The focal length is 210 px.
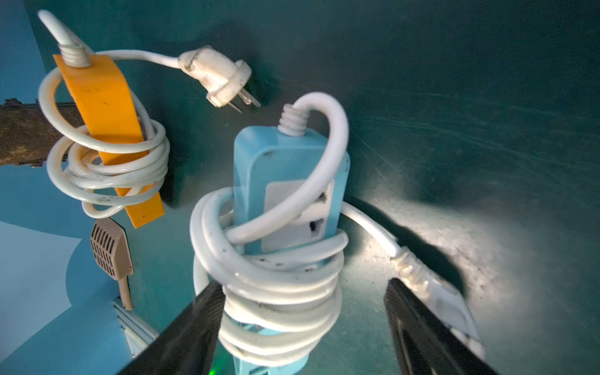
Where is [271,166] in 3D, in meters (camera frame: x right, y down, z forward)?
(-0.012, -0.005, 0.091)

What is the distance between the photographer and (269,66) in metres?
0.14

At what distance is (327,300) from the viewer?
0.11 metres

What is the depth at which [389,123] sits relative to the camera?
0.12 m

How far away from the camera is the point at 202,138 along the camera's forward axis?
0.19 meters

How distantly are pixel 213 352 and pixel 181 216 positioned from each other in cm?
19.4

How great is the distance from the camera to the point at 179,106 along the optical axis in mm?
197

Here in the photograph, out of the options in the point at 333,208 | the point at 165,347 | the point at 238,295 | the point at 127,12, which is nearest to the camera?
the point at 165,347

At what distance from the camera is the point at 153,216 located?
0.24 meters

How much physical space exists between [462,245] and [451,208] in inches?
0.79

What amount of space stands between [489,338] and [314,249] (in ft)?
0.37

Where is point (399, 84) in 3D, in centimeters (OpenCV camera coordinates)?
(5.1, -4.5, 10.9)

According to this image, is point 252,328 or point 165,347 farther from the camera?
point 252,328

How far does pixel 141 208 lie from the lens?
229 millimetres

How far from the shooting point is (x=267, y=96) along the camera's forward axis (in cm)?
14.8

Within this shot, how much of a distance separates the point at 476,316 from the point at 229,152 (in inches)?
7.72

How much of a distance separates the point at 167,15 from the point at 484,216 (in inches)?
10.13

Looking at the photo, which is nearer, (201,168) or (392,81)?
(392,81)

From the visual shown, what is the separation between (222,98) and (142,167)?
116 millimetres

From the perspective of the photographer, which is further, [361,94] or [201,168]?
[201,168]

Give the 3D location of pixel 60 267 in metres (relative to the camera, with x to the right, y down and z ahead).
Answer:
(-0.490, 0.173, 0.430)

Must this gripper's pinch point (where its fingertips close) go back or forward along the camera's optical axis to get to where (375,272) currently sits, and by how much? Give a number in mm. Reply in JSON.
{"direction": "forward", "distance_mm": 48}

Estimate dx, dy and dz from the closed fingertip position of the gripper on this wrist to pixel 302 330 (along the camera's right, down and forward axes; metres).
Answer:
(0.001, 0.021, 0.010)

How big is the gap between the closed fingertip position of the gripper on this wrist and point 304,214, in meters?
0.04

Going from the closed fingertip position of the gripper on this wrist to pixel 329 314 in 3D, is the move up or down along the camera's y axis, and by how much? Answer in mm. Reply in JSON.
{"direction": "down", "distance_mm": 18}

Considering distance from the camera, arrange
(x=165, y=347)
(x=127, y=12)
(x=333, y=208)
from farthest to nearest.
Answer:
(x=127, y=12)
(x=333, y=208)
(x=165, y=347)

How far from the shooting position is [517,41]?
0.278 ft
